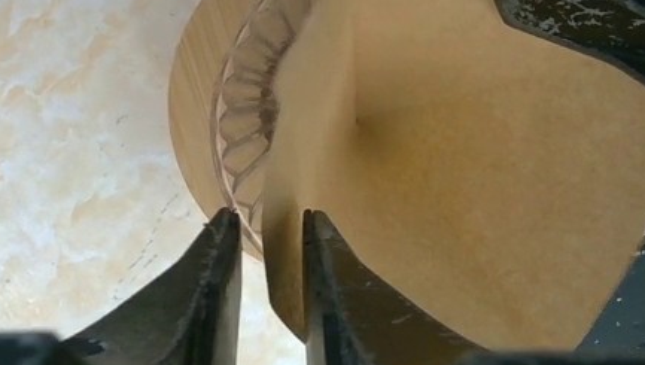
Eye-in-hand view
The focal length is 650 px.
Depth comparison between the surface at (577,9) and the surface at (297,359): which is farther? the surface at (297,359)
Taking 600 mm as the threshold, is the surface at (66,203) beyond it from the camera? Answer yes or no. no
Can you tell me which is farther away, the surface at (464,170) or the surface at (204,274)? the surface at (464,170)
